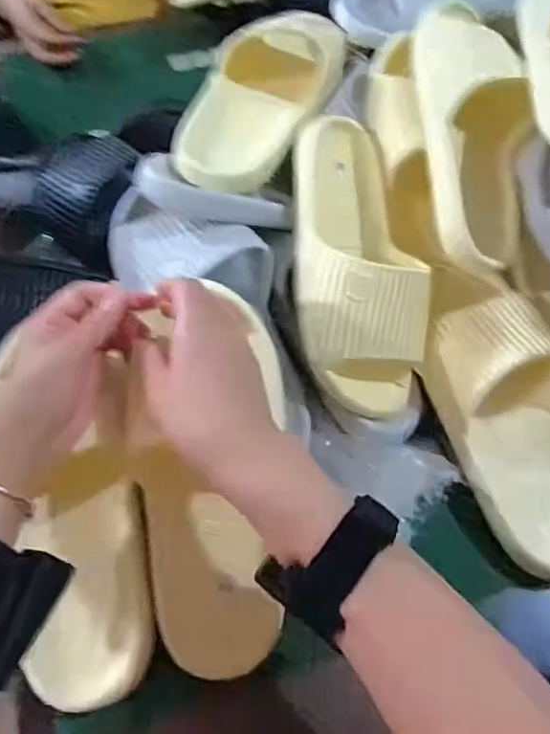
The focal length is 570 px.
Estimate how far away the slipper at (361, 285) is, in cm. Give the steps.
Edges: (361, 125), (361, 416)
Physical size across the view ≈ 23.7 cm
Apparent size = 416 - 125 = 291 px
Distance = focal length · physical size / apparent size = 570 · 23.7 / 291 = 46.4 cm
